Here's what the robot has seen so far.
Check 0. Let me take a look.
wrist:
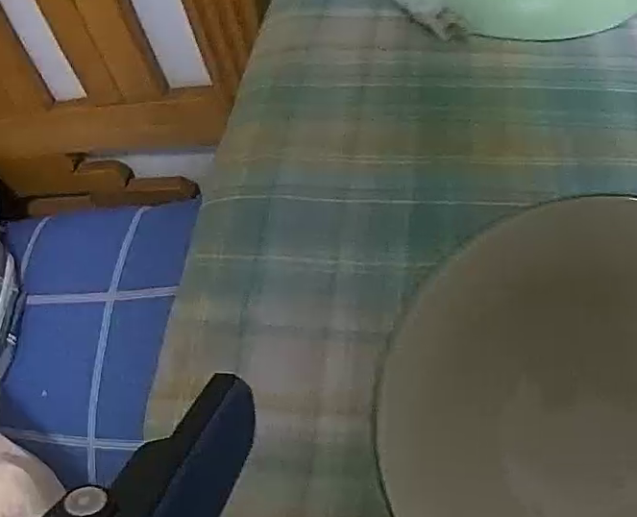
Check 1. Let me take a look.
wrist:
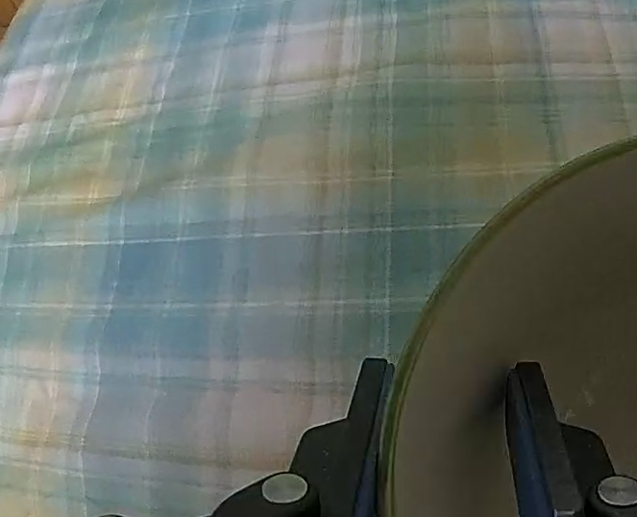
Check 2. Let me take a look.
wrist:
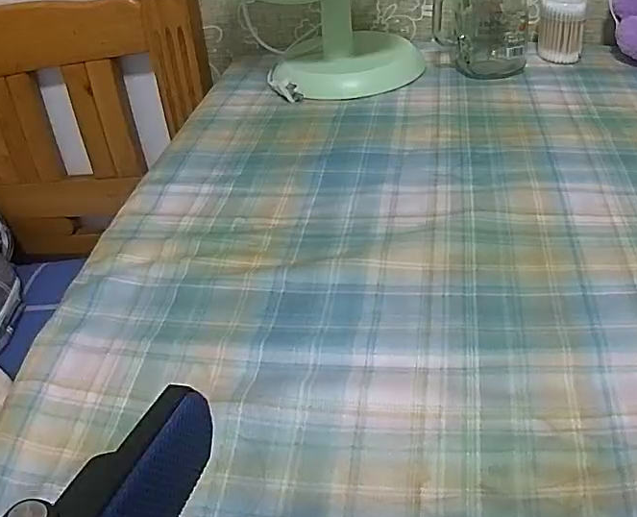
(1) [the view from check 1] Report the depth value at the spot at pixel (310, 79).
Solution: I'd say 26.7 cm.
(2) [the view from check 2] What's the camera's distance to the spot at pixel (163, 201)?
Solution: The depth is 47.3 cm.
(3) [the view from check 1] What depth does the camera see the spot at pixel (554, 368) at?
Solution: The depth is 11.8 cm.
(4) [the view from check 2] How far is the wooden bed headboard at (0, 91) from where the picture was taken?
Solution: Approximately 82.5 cm.
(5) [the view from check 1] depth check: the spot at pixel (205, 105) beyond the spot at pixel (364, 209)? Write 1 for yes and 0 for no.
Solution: 1
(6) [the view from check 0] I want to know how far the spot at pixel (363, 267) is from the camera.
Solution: The depth is 23.5 cm.
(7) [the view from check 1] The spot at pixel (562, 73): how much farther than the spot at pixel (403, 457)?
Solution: Close to 14.5 cm.
